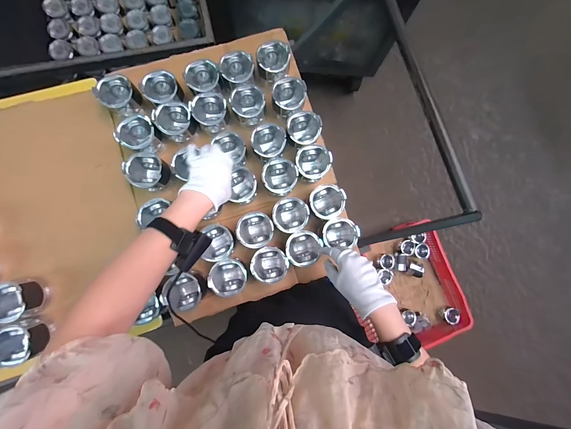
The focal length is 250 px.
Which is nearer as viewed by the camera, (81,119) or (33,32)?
(81,119)

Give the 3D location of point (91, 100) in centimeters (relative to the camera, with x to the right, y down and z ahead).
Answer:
(-47.9, -28.2, 63.6)

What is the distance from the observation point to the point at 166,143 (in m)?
0.648

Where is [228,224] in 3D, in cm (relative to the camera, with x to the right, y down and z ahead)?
(-14.2, 2.4, 63.1)

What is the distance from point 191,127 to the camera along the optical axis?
2.004ft

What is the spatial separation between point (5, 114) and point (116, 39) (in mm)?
705

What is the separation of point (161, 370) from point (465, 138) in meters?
1.784

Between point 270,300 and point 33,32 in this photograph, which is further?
point 33,32

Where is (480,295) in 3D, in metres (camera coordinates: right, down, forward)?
(1.141, 0.471, 1.450)

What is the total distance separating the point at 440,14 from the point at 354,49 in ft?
2.781

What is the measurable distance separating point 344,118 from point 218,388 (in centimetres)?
155.5

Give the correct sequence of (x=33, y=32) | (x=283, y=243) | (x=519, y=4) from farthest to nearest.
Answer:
1. (x=519, y=4)
2. (x=33, y=32)
3. (x=283, y=243)

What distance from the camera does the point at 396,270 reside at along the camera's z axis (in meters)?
1.369

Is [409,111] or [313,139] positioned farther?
[409,111]

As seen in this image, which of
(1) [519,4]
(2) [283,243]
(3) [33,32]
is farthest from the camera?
(1) [519,4]

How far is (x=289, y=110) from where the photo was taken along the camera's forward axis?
61.8 cm

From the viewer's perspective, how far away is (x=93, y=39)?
1.110m

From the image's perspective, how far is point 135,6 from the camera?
1.133 m

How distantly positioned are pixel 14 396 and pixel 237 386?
0.573 ft

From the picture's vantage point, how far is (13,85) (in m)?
0.791

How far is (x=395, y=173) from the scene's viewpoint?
1.591m

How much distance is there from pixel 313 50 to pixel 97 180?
3.370ft

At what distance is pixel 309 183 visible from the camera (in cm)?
64.2
